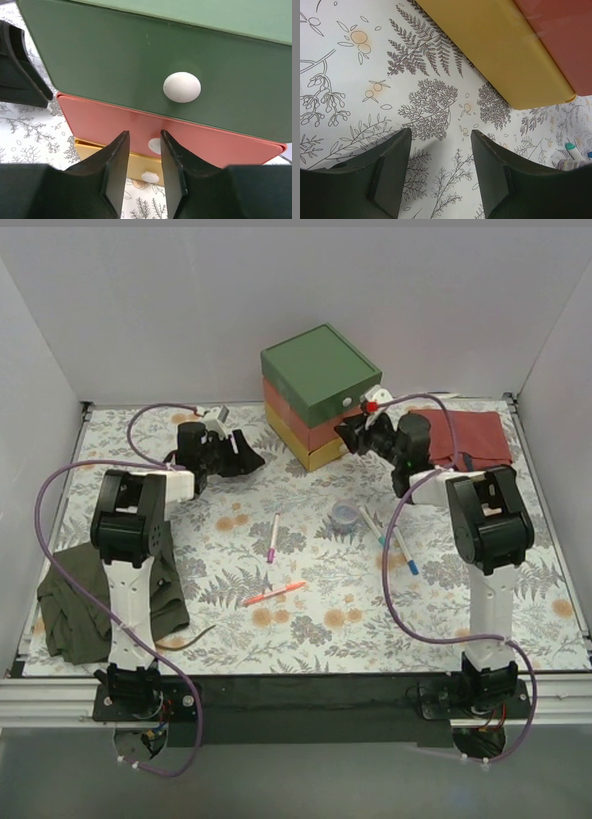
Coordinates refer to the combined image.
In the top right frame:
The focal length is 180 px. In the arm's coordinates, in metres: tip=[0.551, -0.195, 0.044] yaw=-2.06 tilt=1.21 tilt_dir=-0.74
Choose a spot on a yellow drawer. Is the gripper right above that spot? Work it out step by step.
Yellow drawer: pixel (501, 50)
Where the gripper would land: (429, 135)
Gap right in the image ≈ 0.050 m
Gap up in the image ≈ 0.081 m
Image right, in the arm's axes = (cos(yaw), sin(yaw)) = (cos(-2.06), sin(-2.06)) = (-0.470, -0.883)
Image up, in the arm's axes = (-sin(yaw), cos(yaw)) = (0.883, -0.470)
Move = gap right · image right + gap up · image up = 0.050 · (-0.470, -0.883) + 0.081 · (0.883, -0.470) = (0.048, -0.082) m
New position = tip + move = (0.551, -0.195) + (0.048, -0.082) = (0.599, -0.277) m
Length of the move = √(0.048² + (-0.082)²) = 0.095 m
Lined up (within 0.02 m)? 0.095 ≥ 0.02, so no
